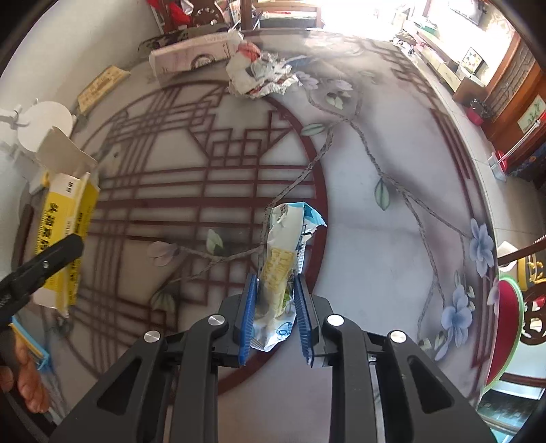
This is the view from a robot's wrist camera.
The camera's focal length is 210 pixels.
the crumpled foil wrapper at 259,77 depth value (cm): 18
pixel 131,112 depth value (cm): 25
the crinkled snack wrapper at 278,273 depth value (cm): 11
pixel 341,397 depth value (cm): 4
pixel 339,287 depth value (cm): 15
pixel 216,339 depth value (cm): 7
